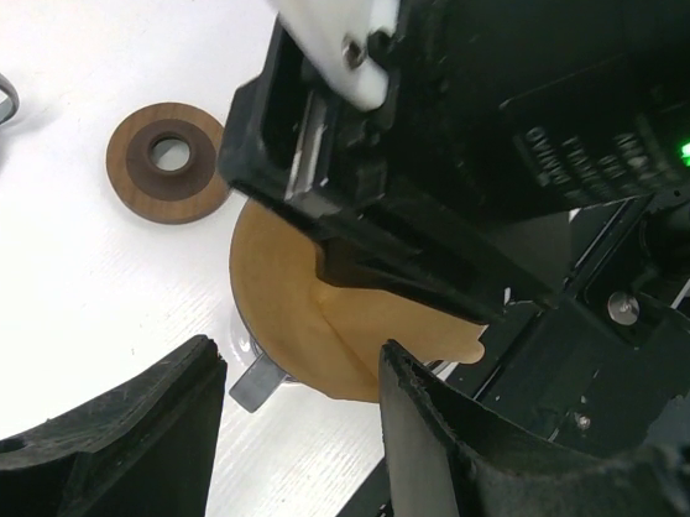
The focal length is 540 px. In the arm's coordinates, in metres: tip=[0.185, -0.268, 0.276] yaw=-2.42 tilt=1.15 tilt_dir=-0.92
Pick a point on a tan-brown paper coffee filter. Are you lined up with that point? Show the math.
Tan-brown paper coffee filter: at (320, 324)
Going straight down, the gripper lands at: (283, 363)
Gap right in the image ≈ 0.013 m
Gap up in the image ≈ 0.015 m
Image right, in the arm's axes = (cos(yaw), sin(yaw)) = (cos(-2.42), sin(-2.42)) = (-0.751, -0.661)
Image up, in the arm's axes = (-sin(yaw), cos(yaw)) = (0.661, -0.751)
Move = gap right × image right + gap up × image up = 0.013 × (-0.751, -0.661) + 0.015 × (0.661, -0.751) = (0.000, -0.020) m
Goal = tip + move = (0.185, -0.268) + (0.000, -0.020) = (0.185, -0.288) m
Length of the move = √(0.000² + (-0.020)²) = 0.02000 m
Lined up (within 0.02 m)? 0.02000 ≥ 0.02, so no
